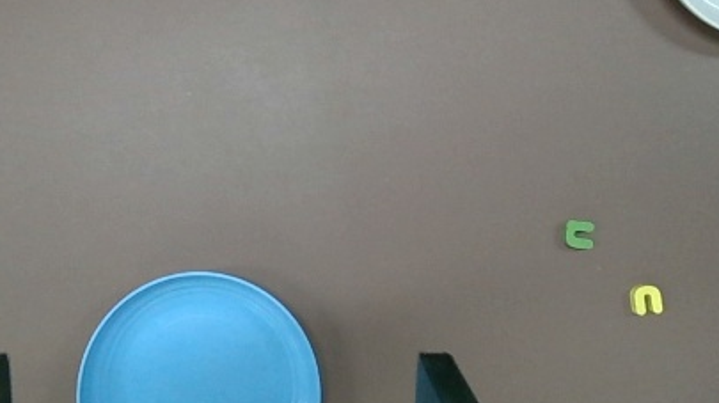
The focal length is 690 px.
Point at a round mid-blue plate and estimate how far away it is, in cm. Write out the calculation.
Pixel: (201, 382)
Endpoints: (77, 396), (320, 396)
Apparent size = 320 − 77 = 243 px
True size ≈ 19.7 cm
Distance from the camera = focal length × true size ÷ apparent size = 690 × 19.7 ÷ 243 = 55.9 cm
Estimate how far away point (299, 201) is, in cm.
59.4
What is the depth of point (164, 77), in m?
0.60
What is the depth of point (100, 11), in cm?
61.1
